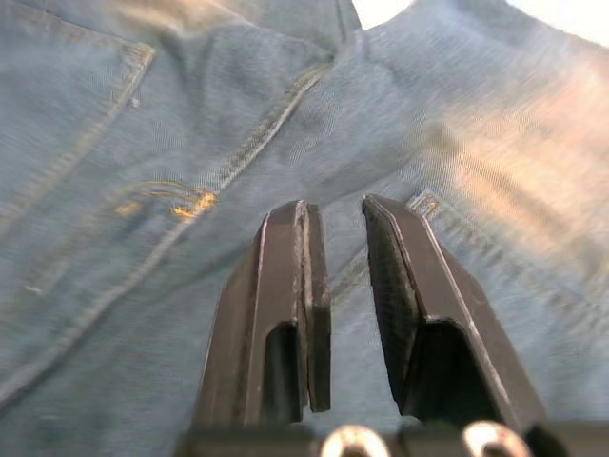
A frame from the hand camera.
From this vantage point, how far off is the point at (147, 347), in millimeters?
153 millimeters

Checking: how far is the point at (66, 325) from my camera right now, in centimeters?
15.7 centimeters

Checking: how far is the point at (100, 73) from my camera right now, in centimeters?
23.9 centimeters

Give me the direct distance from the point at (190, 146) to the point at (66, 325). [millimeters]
110 millimeters

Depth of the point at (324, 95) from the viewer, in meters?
0.227 meters

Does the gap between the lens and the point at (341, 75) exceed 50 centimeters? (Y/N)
N

